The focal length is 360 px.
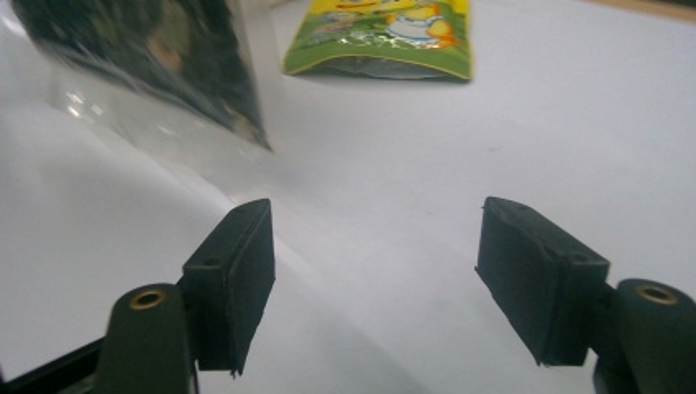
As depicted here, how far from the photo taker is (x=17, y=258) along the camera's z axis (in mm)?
179

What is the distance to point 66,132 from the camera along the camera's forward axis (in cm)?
24.5

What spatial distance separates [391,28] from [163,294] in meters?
0.263

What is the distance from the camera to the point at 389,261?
6.69 inches

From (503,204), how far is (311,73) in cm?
22.7

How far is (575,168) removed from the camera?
0.205 metres

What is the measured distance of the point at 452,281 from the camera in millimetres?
162

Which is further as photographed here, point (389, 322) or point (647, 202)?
point (647, 202)

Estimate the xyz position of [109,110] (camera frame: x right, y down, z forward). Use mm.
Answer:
(-175, -63, 260)

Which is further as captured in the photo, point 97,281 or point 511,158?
point 511,158

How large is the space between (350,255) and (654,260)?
0.465 feet

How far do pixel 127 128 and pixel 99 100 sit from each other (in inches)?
2.01

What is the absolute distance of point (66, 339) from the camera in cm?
15.1

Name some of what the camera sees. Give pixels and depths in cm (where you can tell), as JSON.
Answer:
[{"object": "pouch", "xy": [386, 32], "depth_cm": 27.0}, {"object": "bagged dark packet", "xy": [164, 56]}]

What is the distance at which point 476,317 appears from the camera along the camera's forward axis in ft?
0.495

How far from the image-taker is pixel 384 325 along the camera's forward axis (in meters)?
0.150

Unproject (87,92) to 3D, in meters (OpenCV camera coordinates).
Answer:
(-0.203, -0.081, 0.276)

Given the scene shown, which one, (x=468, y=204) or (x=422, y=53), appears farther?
(x=422, y=53)
